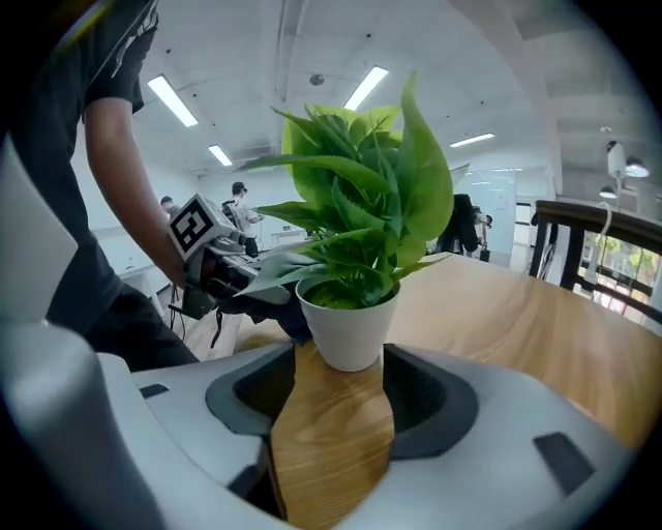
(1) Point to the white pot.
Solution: (350, 325)
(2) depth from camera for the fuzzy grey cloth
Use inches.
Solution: fuzzy grey cloth not visible
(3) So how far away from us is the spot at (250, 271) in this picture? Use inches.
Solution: 7.6 inches
